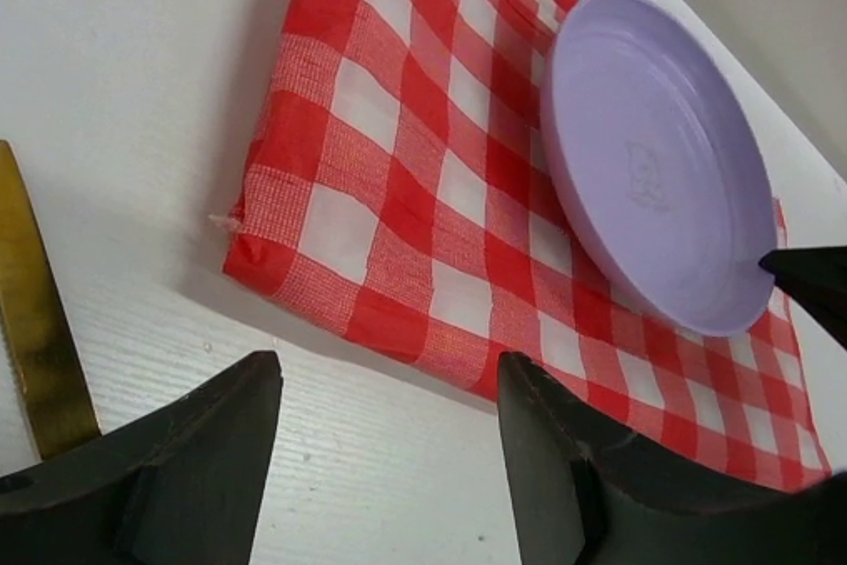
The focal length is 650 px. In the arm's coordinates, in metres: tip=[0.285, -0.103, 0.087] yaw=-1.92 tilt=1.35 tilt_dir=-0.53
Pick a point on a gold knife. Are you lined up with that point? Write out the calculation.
Gold knife: pixel (54, 387)
Where the gripper would land if it went straight down: (240, 425)
Error right in the picture ≈ -0.056 m
Error up in the picture ≈ 0.003 m
Picture right, in the arm's axes = (cos(yaw), sin(yaw)) = (cos(-1.92), sin(-1.92)) = (-0.342, -0.940)
Picture up, in the arm's axes = (-sin(yaw), cos(yaw)) = (0.940, -0.342)
Move = error right · picture right + error up · picture up = -0.056 · (-0.342, -0.940) + 0.003 · (0.940, -0.342) = (0.022, 0.052) m
New position = tip + move = (0.285, -0.103) + (0.022, 0.052) = (0.307, -0.051) m
Distance to move = √(0.022² + 0.052²) = 0.056 m
Lined up (within 0.02 m)? 0.056 ≥ 0.02, so no
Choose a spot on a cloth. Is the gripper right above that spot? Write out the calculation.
Cloth: pixel (397, 215)
Where the gripper would land if it went straight down: (240, 425)
Error right in the picture ≈ 0.043 m
Error up in the picture ≈ 0.081 m
Picture right, in the arm's axes = (cos(yaw), sin(yaw)) = (cos(-1.92), sin(-1.92)) = (-0.342, -0.940)
Picture up, in the arm's axes = (-sin(yaw), cos(yaw)) = (0.940, -0.342)
Move = error right · picture right + error up · picture up = 0.043 · (-0.342, -0.940) + 0.081 · (0.940, -0.342) = (0.061, -0.068) m
New position = tip + move = (0.285, -0.103) + (0.061, -0.068) = (0.346, -0.171) m
Distance to move = √(0.061² + (-0.068)²) = 0.091 m
Lined up (within 0.02 m)? 0.091 ≥ 0.02, so no
